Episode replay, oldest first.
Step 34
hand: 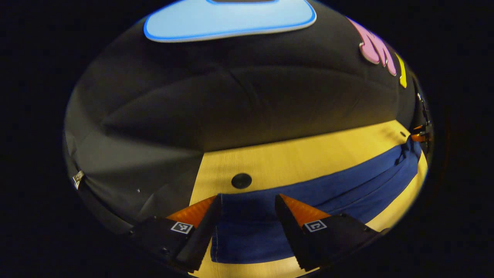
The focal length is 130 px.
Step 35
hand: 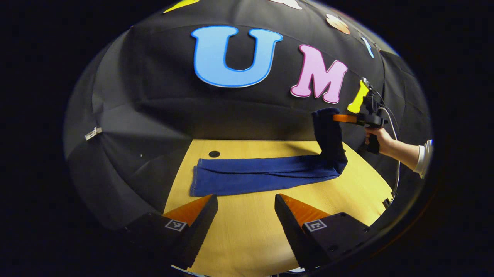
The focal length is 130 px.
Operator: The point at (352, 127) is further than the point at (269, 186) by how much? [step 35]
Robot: Taking the point at (269, 186) as the reference, the point at (352, 127) is farther away by 11.2in.
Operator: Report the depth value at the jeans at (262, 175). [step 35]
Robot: From where the picture was taken, the jeans at (262, 175) are about 18.8in away.
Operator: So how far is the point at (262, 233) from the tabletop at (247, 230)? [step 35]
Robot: The tabletop at (247, 230) lies at a distance from the point at (262, 233) of about 1.8in.
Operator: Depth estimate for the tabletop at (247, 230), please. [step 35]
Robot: The distance between the lens and the tabletop at (247, 230) is 10.2in.
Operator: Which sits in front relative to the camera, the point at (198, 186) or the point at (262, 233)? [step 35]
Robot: Of the point at (262, 233) and the point at (198, 186), the one nearer the lens is the point at (262, 233).
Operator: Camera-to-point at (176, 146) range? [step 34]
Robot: The point at (176, 146) lies at roughly 13.2in from the camera.
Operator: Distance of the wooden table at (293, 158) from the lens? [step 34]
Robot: Measured from the camera, the wooden table at (293, 158) is 13.5in away.
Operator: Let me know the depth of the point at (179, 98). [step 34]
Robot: The estimated depth of the point at (179, 98) from the camera is 7.7in.
